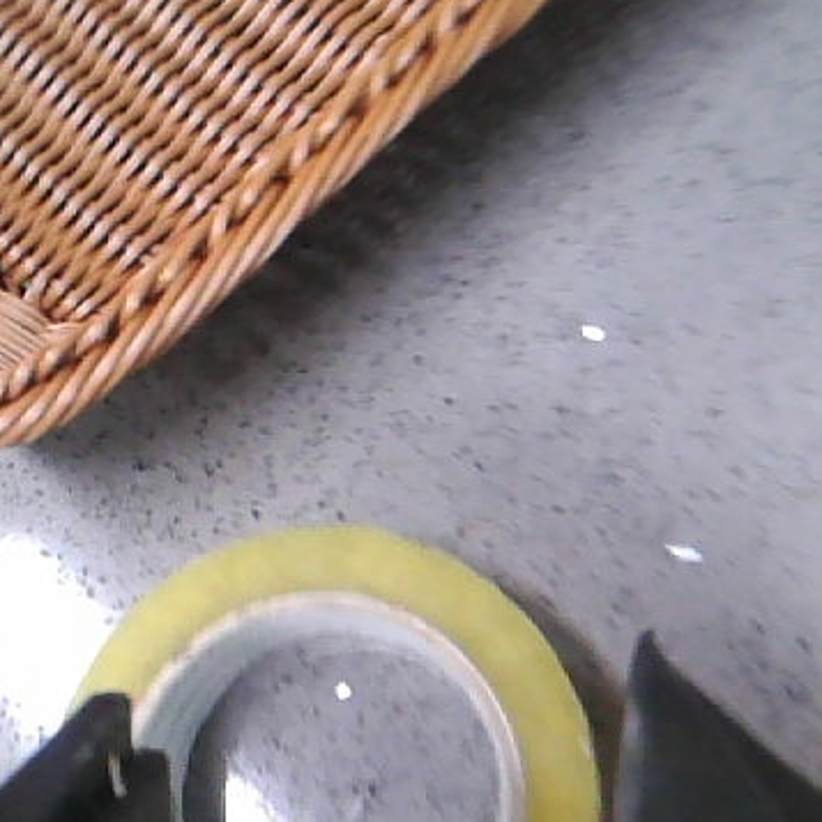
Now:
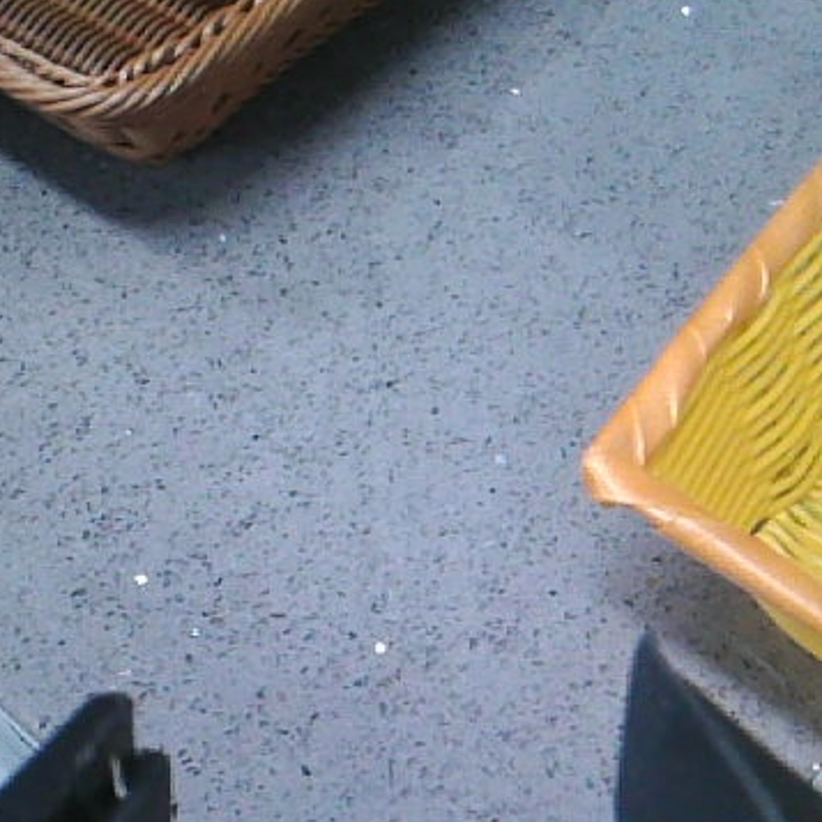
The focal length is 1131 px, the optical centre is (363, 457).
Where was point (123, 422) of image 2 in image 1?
hidden
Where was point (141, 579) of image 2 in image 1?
out of view
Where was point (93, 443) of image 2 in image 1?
out of view
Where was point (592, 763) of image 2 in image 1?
out of view
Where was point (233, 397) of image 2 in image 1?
hidden
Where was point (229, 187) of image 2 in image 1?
[191, 406]
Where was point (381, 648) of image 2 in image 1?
out of view
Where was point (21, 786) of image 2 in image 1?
on the gripper
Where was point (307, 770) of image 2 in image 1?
out of view
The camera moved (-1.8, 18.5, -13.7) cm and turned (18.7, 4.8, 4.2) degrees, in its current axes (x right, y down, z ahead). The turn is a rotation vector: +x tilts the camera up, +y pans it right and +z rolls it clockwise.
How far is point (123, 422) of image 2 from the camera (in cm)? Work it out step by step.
In image 1: hidden, so can't triangulate
Depth by eye ~ 36.2 cm
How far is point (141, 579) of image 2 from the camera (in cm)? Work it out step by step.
In image 1: out of view, so can't triangulate
Depth by eye ~ 33.1 cm
